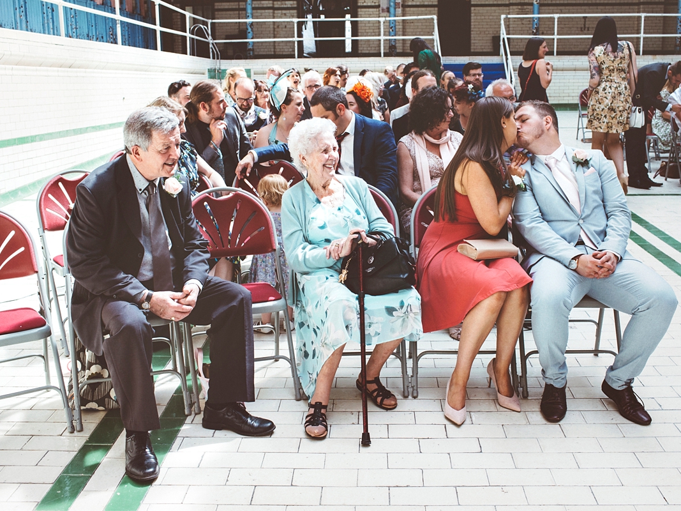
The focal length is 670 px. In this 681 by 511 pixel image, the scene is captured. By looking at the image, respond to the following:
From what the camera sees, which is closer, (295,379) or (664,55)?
(295,379)

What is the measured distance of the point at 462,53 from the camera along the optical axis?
60.6ft

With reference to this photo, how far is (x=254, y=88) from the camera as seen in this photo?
8.26 m

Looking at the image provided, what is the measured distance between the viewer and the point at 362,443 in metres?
2.93

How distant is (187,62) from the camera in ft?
46.7

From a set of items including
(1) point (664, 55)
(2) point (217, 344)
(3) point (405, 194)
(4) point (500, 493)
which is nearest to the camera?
(4) point (500, 493)

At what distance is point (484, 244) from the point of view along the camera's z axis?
3.24m

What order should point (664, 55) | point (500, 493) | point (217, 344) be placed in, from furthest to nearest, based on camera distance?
point (664, 55) → point (217, 344) → point (500, 493)

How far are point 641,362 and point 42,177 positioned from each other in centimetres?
652

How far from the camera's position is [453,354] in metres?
3.92

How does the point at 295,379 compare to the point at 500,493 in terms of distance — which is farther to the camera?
the point at 295,379

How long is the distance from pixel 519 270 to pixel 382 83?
6.46 metres

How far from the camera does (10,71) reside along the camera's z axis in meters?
6.64

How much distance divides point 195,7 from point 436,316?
59.6 feet

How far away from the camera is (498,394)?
10.8 feet

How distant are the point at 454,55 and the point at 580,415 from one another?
16.4m

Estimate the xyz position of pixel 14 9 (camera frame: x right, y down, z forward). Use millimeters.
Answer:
(-4585, -3459, 9413)

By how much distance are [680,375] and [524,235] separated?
113 centimetres

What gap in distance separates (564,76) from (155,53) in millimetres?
9422

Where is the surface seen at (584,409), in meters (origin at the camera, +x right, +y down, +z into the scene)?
(1.18, 0.74, 3.20)

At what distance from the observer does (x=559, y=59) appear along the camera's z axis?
51.6 feet

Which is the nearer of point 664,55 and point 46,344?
point 46,344

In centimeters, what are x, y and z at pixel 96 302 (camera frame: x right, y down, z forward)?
(-107, 21, 293)
